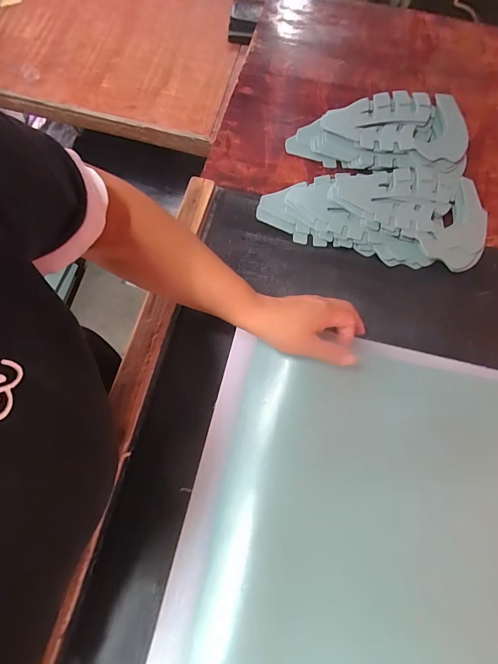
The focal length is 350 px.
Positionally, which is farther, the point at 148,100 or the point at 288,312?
the point at 148,100

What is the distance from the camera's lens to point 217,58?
0.847m

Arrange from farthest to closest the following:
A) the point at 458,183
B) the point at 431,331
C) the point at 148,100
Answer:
1. the point at 148,100
2. the point at 458,183
3. the point at 431,331

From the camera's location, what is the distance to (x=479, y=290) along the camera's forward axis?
433mm

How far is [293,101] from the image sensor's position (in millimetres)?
531

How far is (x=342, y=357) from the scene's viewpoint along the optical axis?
35.2 centimetres

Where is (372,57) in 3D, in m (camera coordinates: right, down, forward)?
(0.191, -0.424, 0.544)

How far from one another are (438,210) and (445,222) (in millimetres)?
17

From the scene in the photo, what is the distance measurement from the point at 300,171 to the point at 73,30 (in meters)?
0.812

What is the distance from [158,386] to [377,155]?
42.0 centimetres

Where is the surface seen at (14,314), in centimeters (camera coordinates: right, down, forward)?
(-12.0, -0.9, 18.0)

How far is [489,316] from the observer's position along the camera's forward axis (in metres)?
0.426

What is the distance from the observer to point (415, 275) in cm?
44.0

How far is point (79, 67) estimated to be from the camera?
0.807 metres

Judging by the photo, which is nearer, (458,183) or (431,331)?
(431,331)

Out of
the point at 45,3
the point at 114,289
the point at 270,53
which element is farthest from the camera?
the point at 114,289

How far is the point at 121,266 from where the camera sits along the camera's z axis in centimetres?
33.2

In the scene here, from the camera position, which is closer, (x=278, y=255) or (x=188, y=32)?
(x=278, y=255)

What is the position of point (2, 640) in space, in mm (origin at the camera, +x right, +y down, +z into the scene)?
(-129, 161, 184)

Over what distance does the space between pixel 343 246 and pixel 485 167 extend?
246 millimetres

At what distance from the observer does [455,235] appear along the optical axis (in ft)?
1.442

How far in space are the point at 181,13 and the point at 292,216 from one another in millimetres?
776
